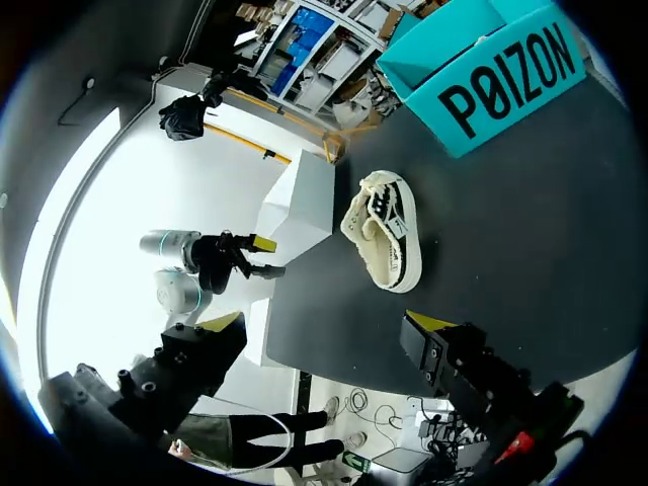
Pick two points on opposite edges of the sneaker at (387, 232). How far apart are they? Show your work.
Real span ≈ 12.5 cm
Edge pixels: (347, 237), (417, 229)
Apparent span = √((417 − 347)² + (237 − 229)²) = 70 px
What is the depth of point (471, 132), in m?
0.253
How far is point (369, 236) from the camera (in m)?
0.368
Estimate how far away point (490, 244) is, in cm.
22.9
